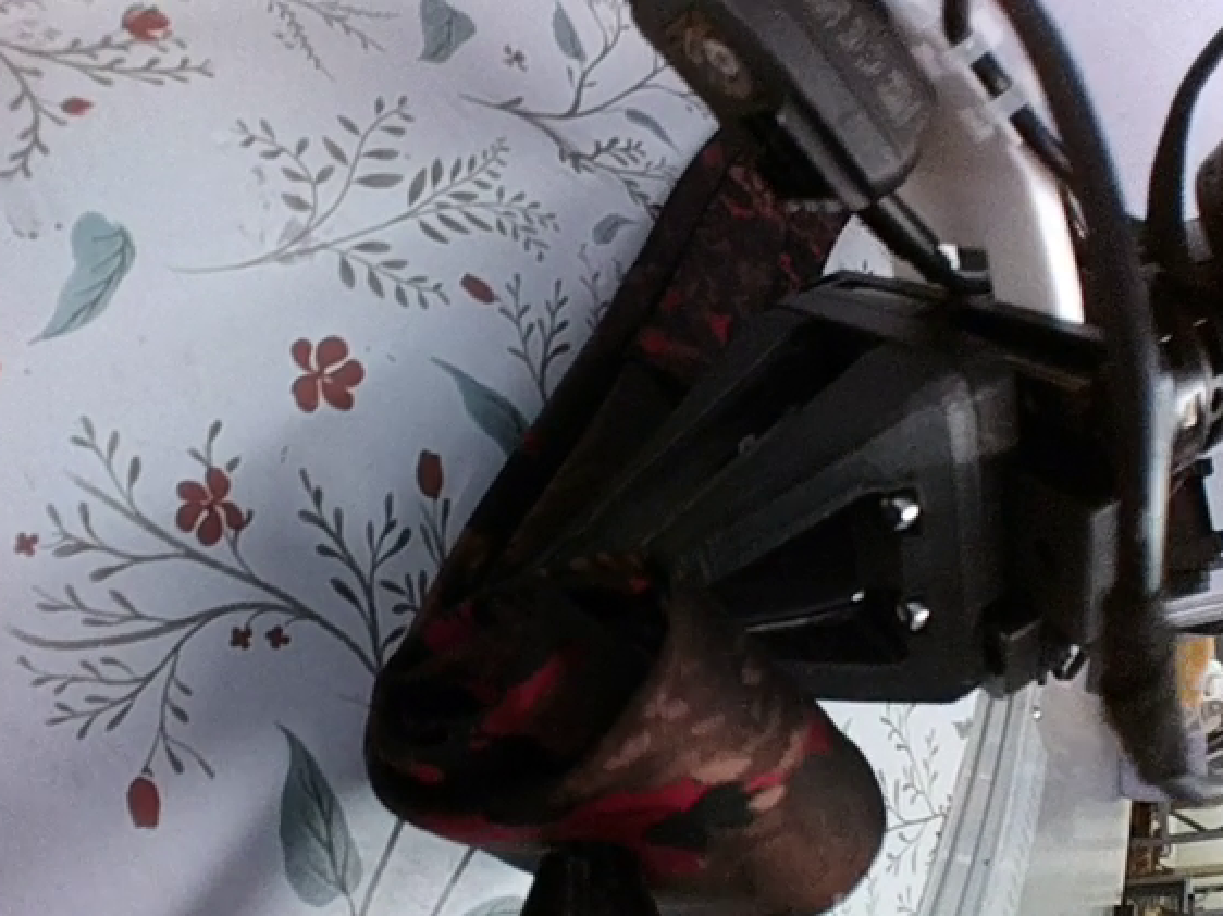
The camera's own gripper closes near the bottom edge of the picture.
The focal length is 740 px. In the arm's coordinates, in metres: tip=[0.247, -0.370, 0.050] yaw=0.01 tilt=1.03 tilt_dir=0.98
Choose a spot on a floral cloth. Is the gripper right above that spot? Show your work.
Floral cloth: pixel (257, 264)
Going straight down, the gripper lands at: (590, 880)
Error right in the picture ≈ -0.047 m
Error up in the picture ≈ 0.105 m
Picture right, in the arm's axes = (cos(yaw), sin(yaw)) = (cos(0.01), sin(0.01)) = (1.000, 0.010)
Picture up, in the arm's axes = (-sin(yaw), cos(yaw)) = (-0.010, 1.000)
Move = error right * picture right + error up * picture up = -0.047 * (1.000, 0.010) + 0.105 * (-0.010, 1.000) = (-0.048, 0.105) m
Target = tip + move = (0.247, -0.370) + (-0.048, 0.105) = (0.199, -0.265) m
Distance to move = sqrt((-0.048)^2 + 0.105^2) = 0.115 m
Lined up (within 0.02 m)? 0.115 >= 0.02, so no
